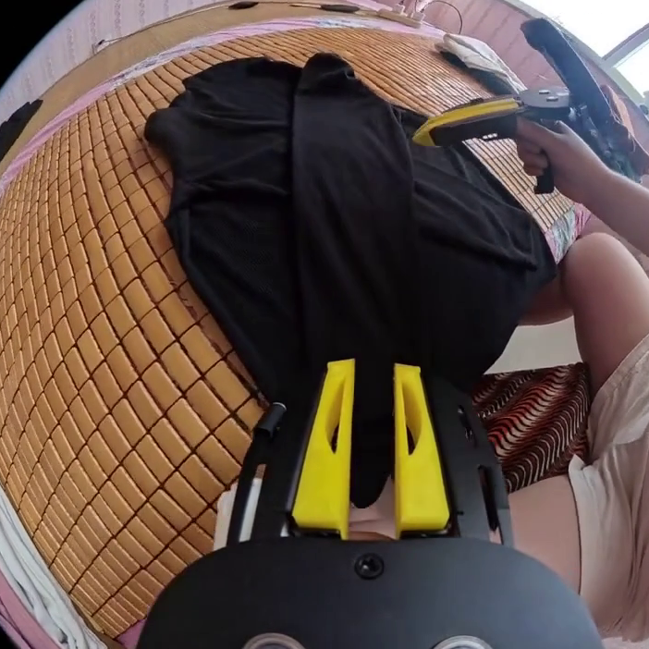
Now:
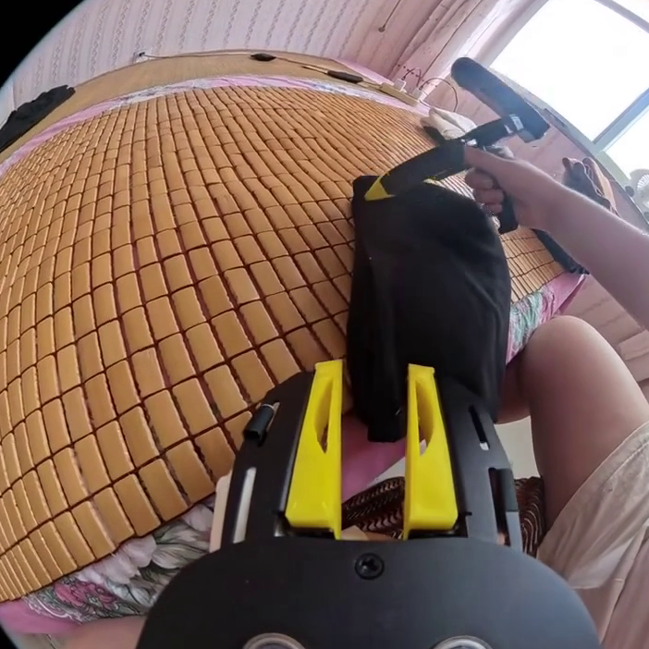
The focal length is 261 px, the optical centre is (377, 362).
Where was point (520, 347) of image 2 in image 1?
[562, 257]
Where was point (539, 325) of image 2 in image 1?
[574, 240]
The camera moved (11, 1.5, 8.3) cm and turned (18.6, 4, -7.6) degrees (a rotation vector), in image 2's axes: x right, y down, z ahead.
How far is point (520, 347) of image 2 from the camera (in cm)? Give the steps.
Same point in image 1: (562, 257)
Lens distortion: too large to triangulate
Estimated depth ≈ 38.4 cm
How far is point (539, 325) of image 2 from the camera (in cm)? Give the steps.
Same point in image 1: (574, 240)
Lens distortion: too large to triangulate
Estimated depth ≈ 41.1 cm
